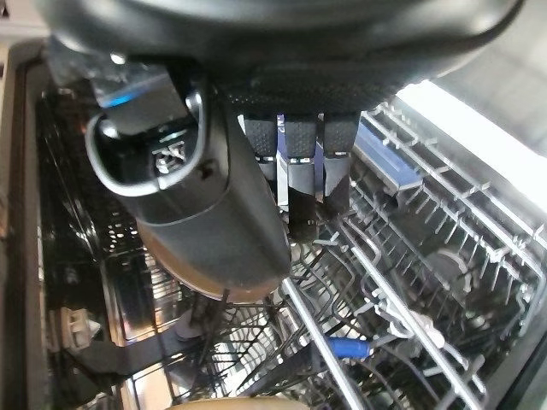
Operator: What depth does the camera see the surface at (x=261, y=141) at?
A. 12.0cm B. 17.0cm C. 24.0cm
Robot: A
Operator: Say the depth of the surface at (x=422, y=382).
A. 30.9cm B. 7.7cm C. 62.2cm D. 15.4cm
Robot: D
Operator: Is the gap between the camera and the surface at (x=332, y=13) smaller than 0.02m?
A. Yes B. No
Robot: B
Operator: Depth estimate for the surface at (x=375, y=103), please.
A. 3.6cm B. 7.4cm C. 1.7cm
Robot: B
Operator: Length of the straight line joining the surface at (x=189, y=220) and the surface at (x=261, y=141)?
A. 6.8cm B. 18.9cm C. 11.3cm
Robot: A
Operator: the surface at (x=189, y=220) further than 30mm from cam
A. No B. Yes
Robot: B
